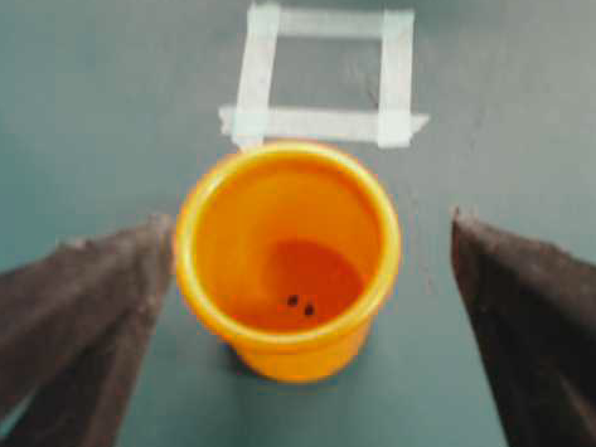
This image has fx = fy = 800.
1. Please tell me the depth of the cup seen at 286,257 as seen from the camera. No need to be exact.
0.25 metres
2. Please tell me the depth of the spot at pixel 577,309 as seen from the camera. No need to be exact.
0.11 metres
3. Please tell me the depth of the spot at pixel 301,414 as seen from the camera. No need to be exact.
0.24 metres
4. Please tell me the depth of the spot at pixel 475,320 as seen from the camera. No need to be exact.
0.15 metres
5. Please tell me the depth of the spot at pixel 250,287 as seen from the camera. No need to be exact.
0.25 metres
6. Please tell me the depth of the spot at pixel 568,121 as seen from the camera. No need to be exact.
0.28 metres
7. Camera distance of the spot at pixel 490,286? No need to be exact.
0.14 metres
